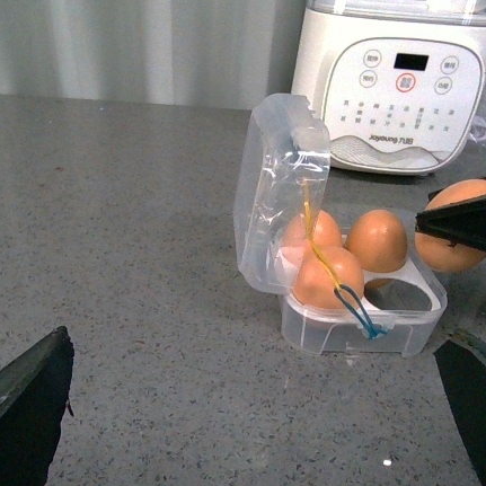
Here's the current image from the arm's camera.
how far left or right do the fingers have to go to be in line with the white appliance located at column 397, row 52
No need to be exact.
Approximately 17 centimeters right.
how far left or right do the fingers have to go to be in line with the egg located at column 444, row 255
No need to be exact.
Approximately 12 centimeters right.
how far left or right do the fingers have to go to be in line with the box located at column 286, row 153
No need to be exact.
Approximately 3 centimeters right.
how far up or down should you move the gripper, in its own frame, to line up on the white appliance located at column 397, row 52? No need to be exact.
Should be 2 centimeters up.
